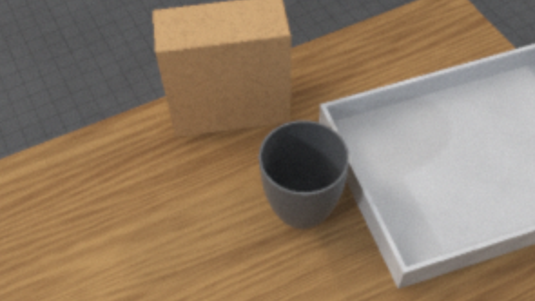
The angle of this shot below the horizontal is 55 degrees.
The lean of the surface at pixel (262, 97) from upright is 0 degrees.
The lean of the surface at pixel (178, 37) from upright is 90 degrees.
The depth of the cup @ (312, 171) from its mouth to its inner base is 5.3 centimetres.
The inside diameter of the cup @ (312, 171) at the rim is 5.1 centimetres.
